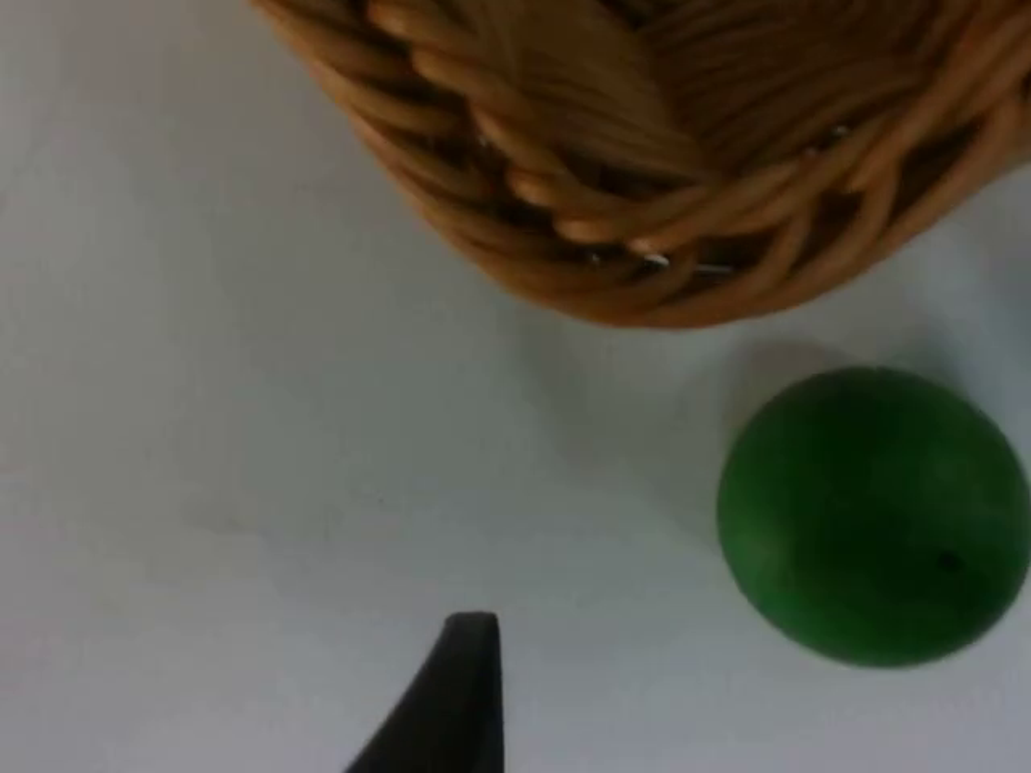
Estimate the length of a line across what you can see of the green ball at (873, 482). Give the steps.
Actual size ≈ 4.3 cm
Edges: (873, 367), (873, 665)
Apparent size = 665 − 367 = 298 px
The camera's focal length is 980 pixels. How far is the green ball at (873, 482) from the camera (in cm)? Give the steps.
Depth = focal length × actual size / apparent size = 980 × 4.3 / 298 = 14.1 cm
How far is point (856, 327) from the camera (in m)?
0.16
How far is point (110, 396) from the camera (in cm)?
16.2
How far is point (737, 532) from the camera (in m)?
0.15
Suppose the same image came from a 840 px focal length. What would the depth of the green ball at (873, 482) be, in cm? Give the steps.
Depth = focal length × actual size / apparent size = 840 × 4.3 / 298 = 12.1 cm
